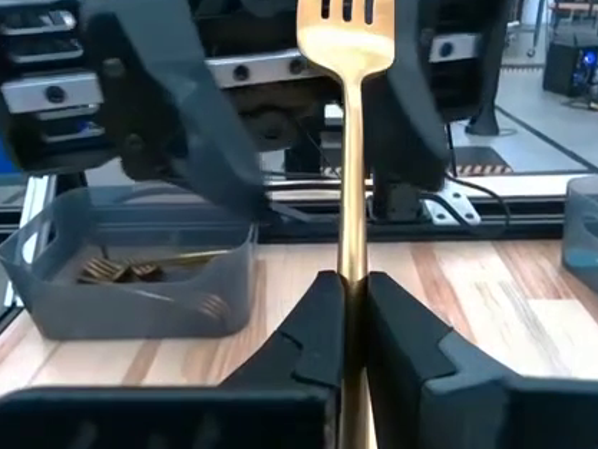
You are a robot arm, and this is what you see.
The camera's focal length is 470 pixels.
camera-nearest of the surface at [138, 251] and the gold fork seen at [342, 40] = The gold fork seen at [342, 40].
depth reading for the surface at [518, 218] = 0.520 meters.
true distance the gold fork seen at [342, 40] to the surface at [518, 218] = 0.447 meters.
the surface at [182, 88] vs the surface at [297, 250] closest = The surface at [182, 88].
